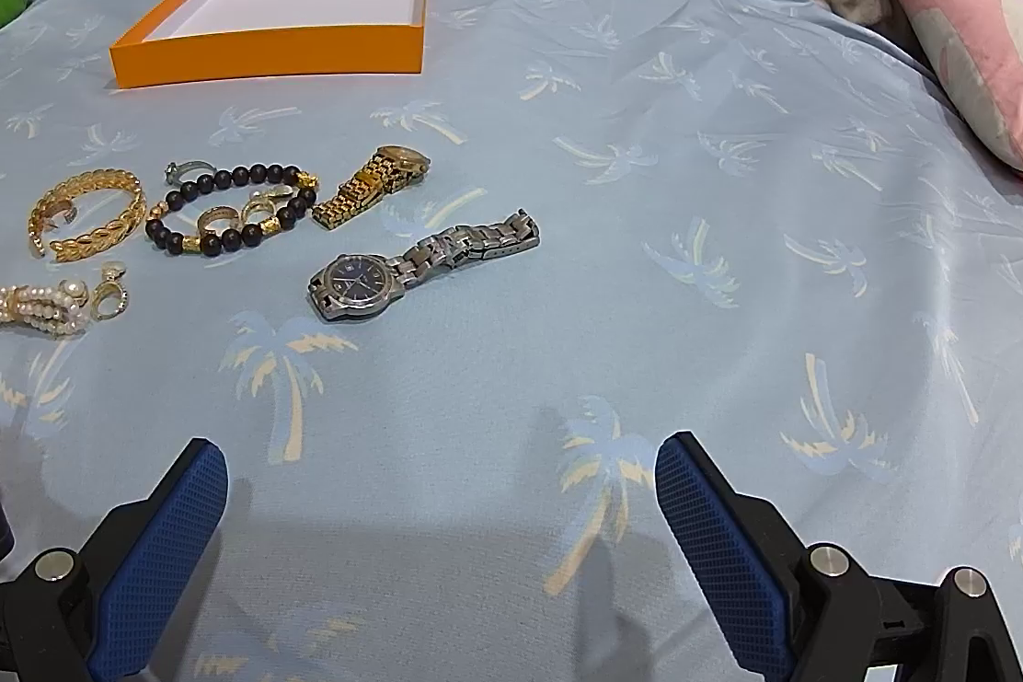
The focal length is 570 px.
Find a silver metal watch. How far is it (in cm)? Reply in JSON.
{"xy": [355, 284], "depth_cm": 18.7}
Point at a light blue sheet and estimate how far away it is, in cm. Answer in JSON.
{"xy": [452, 641], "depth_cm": 11.4}
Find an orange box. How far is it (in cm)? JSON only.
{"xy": [299, 15], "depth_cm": 40.5}
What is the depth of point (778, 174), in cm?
26.8
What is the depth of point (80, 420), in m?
0.15
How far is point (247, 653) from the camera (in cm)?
10.8
